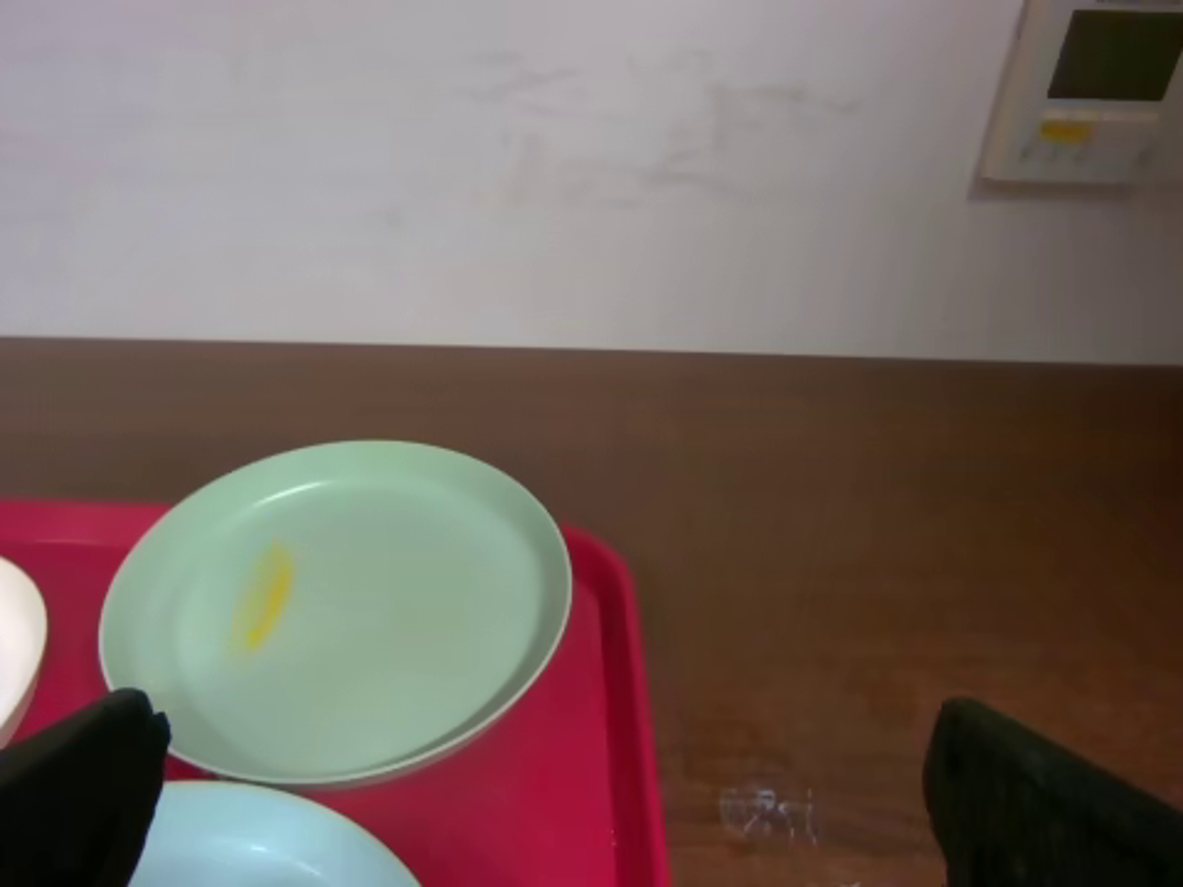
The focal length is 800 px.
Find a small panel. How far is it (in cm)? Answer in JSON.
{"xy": [1130, 89], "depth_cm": 53.1}
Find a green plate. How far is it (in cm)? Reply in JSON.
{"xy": [341, 604], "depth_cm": 34.6}
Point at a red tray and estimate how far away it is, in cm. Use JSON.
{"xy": [609, 715], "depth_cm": 30.5}
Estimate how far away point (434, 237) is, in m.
0.583
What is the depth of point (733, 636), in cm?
35.1
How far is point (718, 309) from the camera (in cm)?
61.6
